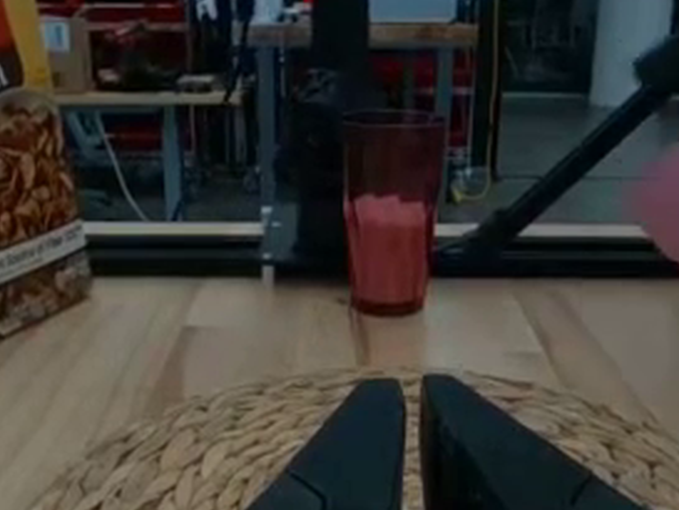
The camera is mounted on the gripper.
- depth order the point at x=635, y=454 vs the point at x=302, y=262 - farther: The point at x=302, y=262
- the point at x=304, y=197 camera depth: 747mm
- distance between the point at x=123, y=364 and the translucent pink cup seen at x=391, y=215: 235mm
